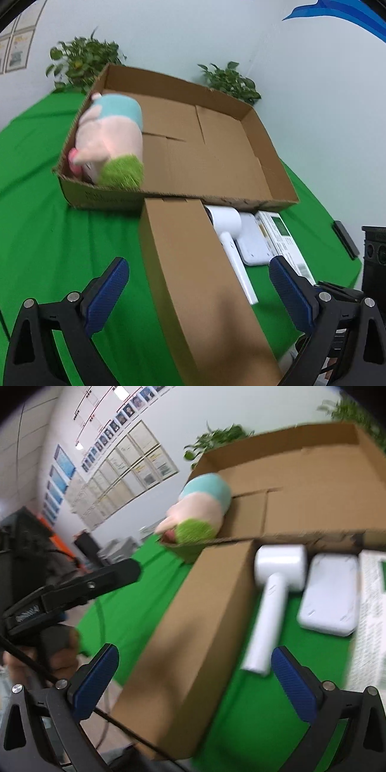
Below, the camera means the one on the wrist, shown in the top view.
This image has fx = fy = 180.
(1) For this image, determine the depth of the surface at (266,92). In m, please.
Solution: ~0.976 m
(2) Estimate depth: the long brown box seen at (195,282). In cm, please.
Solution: ~16.2 cm
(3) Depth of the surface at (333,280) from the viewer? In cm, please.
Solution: ~31.4 cm
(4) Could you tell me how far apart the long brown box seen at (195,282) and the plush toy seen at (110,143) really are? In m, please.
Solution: ~0.201 m
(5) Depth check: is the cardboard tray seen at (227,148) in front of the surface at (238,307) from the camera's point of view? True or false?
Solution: false
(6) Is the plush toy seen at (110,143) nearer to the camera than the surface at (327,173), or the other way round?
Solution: the plush toy seen at (110,143)
